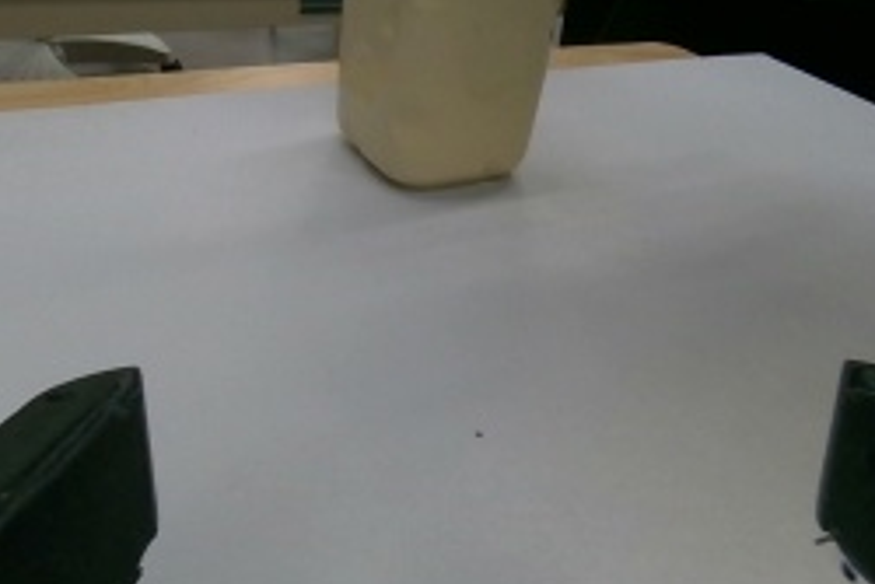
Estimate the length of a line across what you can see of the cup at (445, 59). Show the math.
Real size ≈ 9.9 cm
Edge pixels: (339, 55), (549, 63)
Apparent size = √((549 - 339)² + (63 - 55)²) = 210 px
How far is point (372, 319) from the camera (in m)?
0.287
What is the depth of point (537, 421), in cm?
25.3
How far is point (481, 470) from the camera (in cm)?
23.4
